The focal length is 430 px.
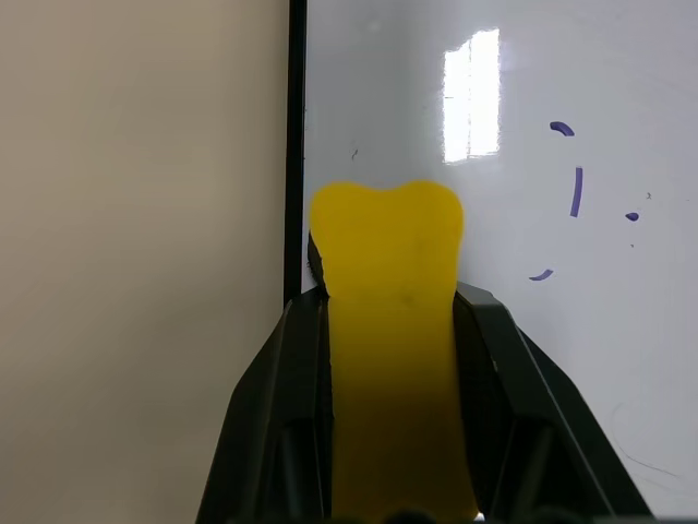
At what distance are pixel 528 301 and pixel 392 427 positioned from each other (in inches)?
2.49

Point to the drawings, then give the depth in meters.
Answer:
(577, 192), 0.120 meters

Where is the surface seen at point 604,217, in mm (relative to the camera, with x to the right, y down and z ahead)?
(74, -12, 120)

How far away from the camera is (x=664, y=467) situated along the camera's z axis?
0.393 feet

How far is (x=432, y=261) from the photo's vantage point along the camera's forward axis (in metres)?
0.086

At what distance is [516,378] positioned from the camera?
2.51 inches

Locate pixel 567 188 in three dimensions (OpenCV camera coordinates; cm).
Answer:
(6.3, -2.1, 12.0)

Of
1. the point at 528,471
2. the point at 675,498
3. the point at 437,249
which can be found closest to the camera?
the point at 528,471

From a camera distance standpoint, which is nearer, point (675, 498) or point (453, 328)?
point (453, 328)

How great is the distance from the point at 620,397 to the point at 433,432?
0.076 m

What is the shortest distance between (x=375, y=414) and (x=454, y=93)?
0.290 feet

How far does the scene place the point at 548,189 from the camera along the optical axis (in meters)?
0.120

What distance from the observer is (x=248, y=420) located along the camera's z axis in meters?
0.063

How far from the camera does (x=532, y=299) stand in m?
0.120

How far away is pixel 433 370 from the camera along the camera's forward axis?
79mm

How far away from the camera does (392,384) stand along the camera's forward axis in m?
0.079

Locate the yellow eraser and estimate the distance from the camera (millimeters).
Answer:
[392, 329], 82 millimeters

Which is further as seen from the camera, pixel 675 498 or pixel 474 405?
pixel 675 498

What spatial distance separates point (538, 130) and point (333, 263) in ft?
0.248
